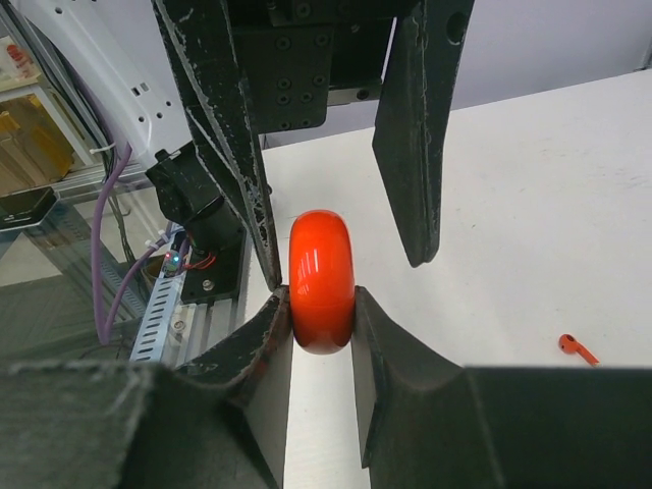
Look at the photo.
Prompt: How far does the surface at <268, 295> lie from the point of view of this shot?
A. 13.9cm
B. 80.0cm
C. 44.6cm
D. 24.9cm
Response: C.

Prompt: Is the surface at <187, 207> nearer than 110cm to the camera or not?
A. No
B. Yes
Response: B.

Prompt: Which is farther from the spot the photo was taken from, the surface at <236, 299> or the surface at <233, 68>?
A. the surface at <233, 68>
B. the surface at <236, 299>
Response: B.

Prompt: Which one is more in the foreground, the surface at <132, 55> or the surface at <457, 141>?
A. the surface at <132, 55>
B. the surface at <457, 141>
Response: A.

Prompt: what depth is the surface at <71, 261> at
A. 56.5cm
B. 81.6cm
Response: B.

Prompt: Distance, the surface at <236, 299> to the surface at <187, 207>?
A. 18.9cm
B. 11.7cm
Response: B.

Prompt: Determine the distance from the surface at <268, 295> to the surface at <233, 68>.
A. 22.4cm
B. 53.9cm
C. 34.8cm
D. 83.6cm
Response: C.

